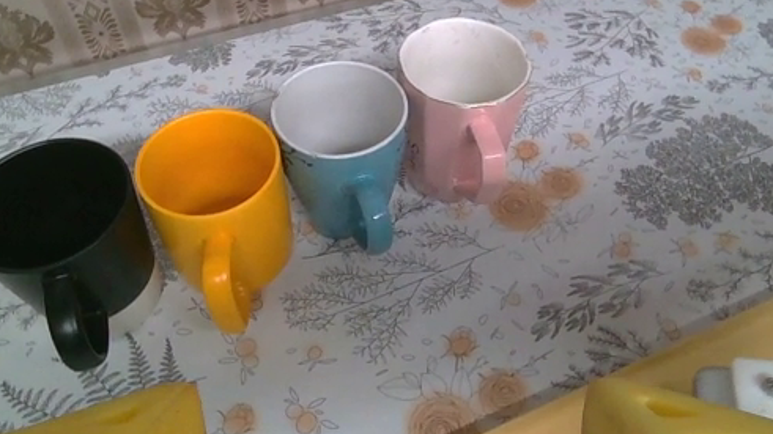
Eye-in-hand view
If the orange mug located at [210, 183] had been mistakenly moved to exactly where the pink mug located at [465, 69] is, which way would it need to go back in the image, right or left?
left
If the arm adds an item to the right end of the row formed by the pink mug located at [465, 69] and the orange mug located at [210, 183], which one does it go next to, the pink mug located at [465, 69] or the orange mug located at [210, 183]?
the pink mug
